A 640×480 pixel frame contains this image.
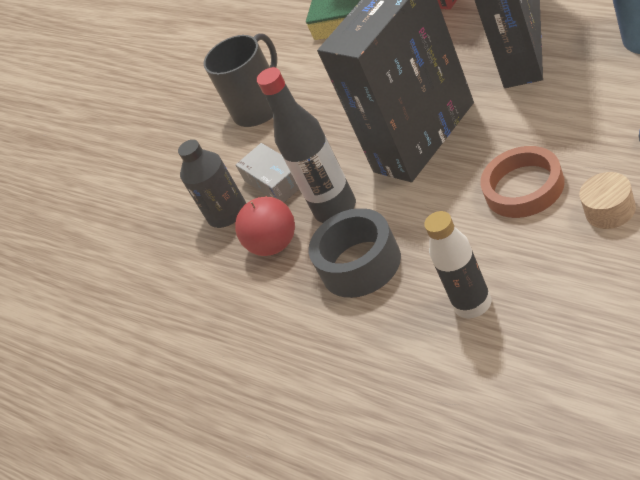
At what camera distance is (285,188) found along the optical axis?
5.305ft

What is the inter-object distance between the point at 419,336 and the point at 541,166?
28.2 centimetres

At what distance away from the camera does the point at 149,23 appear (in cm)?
207.4

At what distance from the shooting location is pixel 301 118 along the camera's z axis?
1463 mm

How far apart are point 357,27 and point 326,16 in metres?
0.374

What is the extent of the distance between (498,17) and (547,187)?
24.8 centimetres

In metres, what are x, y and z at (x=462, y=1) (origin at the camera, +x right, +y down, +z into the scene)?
(0.213, -0.356, 1.790)

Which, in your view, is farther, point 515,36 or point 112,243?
point 112,243

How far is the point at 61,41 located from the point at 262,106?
57.1 cm

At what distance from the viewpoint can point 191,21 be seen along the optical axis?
79.88 inches

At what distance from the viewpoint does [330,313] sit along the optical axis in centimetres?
145.7

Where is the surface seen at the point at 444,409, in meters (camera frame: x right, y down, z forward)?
(0.135, 0.184, 1.300)

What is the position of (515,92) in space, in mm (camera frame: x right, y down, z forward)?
(262, -198, 1609)

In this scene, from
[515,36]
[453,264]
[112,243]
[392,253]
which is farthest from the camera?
[112,243]

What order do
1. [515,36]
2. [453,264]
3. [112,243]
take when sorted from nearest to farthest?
[453,264], [515,36], [112,243]

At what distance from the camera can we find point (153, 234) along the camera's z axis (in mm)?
1682

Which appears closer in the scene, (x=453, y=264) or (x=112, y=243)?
(x=453, y=264)

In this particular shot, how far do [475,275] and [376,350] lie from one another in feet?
0.494

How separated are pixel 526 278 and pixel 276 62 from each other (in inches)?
23.75

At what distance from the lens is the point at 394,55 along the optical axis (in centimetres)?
146.8

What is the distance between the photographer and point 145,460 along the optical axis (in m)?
1.405

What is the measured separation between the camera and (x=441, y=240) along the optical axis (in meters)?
1.295

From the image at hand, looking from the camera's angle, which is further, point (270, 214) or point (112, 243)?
point (112, 243)
